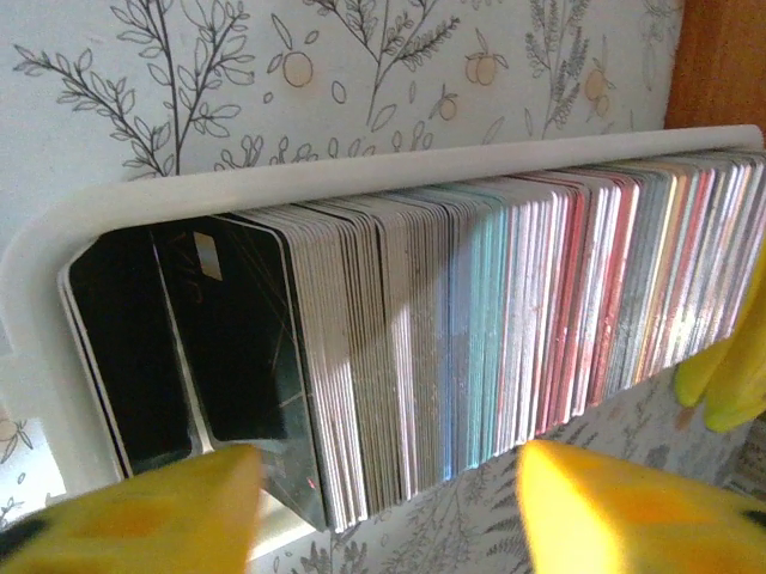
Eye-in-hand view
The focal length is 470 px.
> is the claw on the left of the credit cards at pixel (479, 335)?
yes
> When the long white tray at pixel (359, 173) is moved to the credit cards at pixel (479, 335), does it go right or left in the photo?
right
